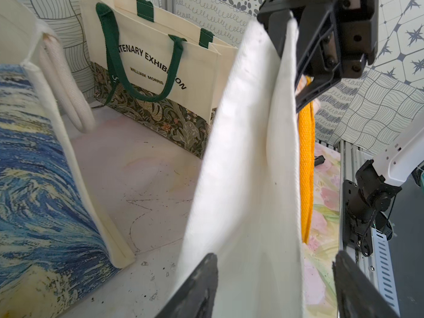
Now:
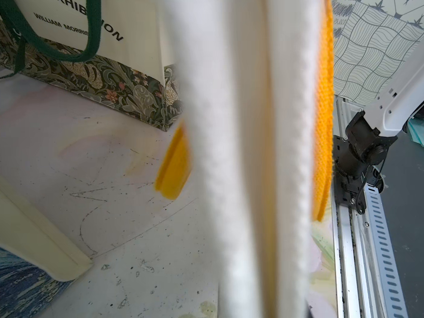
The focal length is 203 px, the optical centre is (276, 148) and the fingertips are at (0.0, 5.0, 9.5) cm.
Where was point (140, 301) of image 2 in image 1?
[166, 298]
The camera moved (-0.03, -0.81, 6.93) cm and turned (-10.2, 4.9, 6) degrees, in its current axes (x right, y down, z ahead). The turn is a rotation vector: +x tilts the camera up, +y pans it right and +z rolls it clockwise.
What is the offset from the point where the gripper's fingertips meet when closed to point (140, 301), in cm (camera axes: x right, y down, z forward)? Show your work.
Same point in image 1: (166, 298)
Lens distortion: small
With the camera's turn undone = (166, 298) rotated by (10.2, -4.9, -6) degrees = (170, 264)
Shift in y = 264 - 301 = -37 px
Pixels from centre = 264 - 148 = 116 px
Depth = (focal length * move down - pixels from centre * move ahead) / shift = (203 * (-0.81) - 116 * 6.93) / (-37) = (-164.43 - 803.88) / (-37) = -968.31 / (-37) = 26.2 cm
Right of the camera: about -17.6 cm
Down from the camera: about 18.6 cm
From the fingertips = (right, down, depth) - fingertips = (-17.6, 18.6, 26.2) - (0.0, 5.0, 9.5) = (-17.6, 13.6, 16.7) cm
Would closing now pinch that exact spot? no
